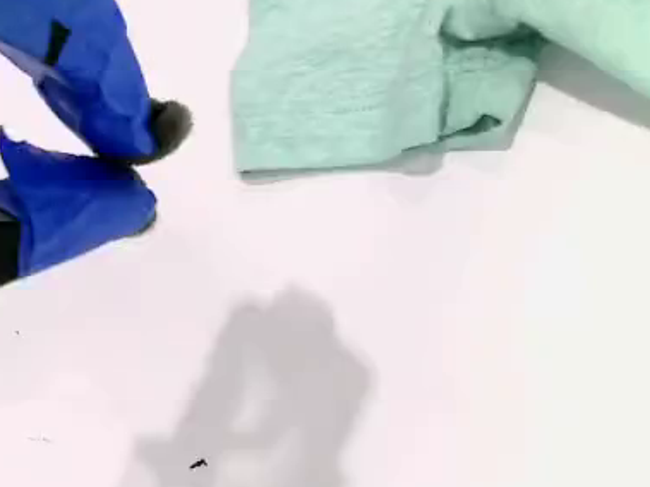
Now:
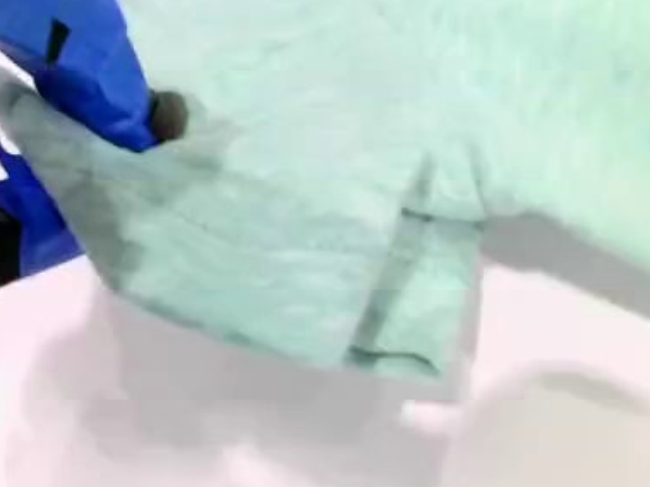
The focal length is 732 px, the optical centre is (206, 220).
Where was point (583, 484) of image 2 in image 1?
[399, 387]
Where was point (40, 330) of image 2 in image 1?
[56, 289]
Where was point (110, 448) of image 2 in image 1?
[99, 375]
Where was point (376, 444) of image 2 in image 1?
[281, 368]
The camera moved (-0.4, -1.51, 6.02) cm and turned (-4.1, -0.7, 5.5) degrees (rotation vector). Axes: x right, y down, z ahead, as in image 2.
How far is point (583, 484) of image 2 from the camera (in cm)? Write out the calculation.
Same point in image 1: (399, 387)
Lens distortion: too large to triangulate
Depth ≈ 10.1 cm
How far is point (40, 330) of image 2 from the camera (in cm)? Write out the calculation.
Same point in image 1: (56, 289)
Lens distortion: too large to triangulate
Depth ≈ 16.0 cm
